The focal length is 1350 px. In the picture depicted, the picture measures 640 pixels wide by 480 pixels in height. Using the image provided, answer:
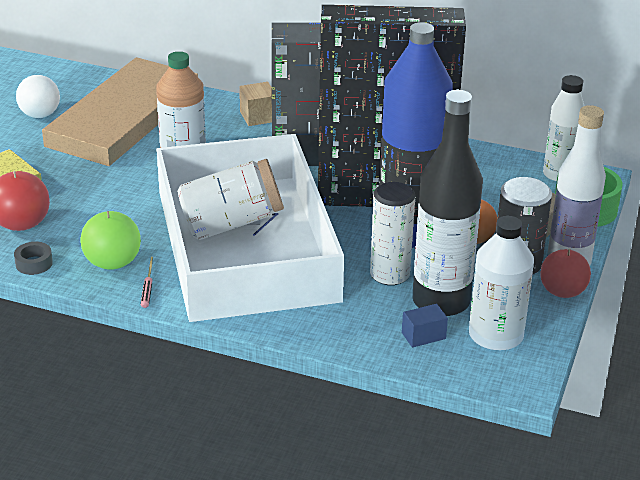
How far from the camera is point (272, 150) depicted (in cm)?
193.4

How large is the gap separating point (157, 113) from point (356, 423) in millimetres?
737

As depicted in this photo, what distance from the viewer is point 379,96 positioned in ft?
5.943

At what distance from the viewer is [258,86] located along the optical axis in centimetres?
210.0

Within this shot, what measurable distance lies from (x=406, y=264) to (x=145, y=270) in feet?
1.138

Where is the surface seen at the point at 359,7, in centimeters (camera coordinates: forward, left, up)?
(178.6, -5.2, 30.9)

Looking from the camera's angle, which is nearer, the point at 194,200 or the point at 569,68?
the point at 194,200

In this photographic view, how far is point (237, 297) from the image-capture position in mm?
1698

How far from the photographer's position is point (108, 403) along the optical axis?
8.232 feet

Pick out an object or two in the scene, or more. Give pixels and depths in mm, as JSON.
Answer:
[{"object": "block", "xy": [256, 103], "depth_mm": 2074}, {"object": "box", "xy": [110, 115], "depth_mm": 2051}]

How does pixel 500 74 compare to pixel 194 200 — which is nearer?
pixel 194 200

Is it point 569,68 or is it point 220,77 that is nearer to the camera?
point 569,68

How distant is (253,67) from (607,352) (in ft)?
2.652

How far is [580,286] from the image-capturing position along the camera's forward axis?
1725 millimetres

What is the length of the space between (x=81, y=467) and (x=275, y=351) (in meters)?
0.843

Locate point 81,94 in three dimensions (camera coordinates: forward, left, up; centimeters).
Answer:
(216.4, 38.4, 23.4)

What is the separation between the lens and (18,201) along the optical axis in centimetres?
180.8

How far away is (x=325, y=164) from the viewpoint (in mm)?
1877
